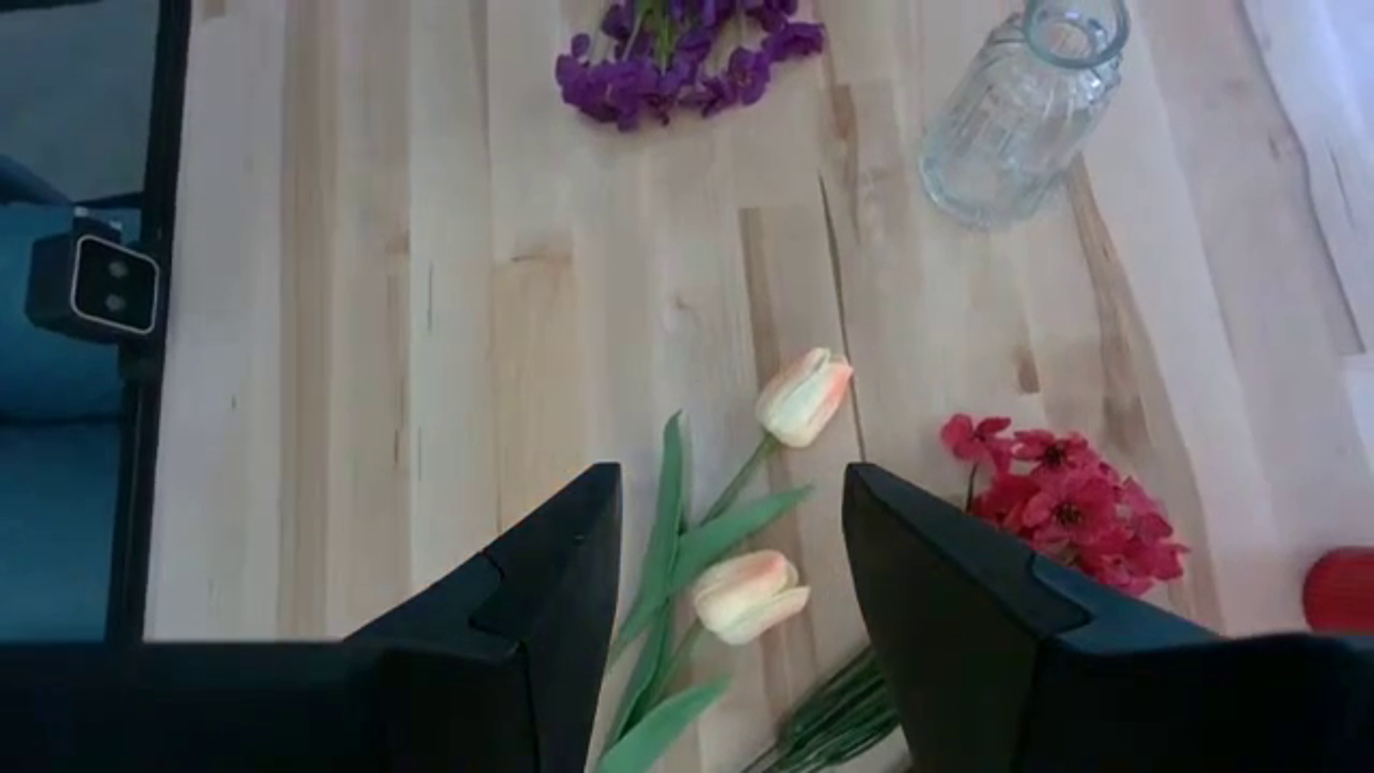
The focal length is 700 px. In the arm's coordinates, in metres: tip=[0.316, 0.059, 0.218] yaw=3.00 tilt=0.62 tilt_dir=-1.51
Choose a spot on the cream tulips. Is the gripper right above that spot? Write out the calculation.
Cream tulips: at (778, 503)
Going straight down, the gripper lands at: (778, 536)
Offset right in the image: about 0.001 m
Offset up in the image: about 0.014 m
Image right, in the arm's axes = (cos(yaw), sin(yaw)) = (cos(3.00), sin(3.00)) = (-0.990, 0.141)
Image up, in the arm's axes = (-sin(yaw), cos(yaw)) = (-0.141, -0.990)
Move = offset right * image right + offset up * image up = 0.001 * (-0.990, 0.141) + 0.014 * (-0.141, -0.990) = (-0.003, -0.014) m
New position = tip + move = (0.316, 0.059) + (-0.003, -0.014) = (0.313, 0.045) m
Distance to move = sqrt((-0.003)^2 + (-0.014)^2) = 0.014 m
Lined up (within 0.02 m)? 0.014 < 0.02, so yes
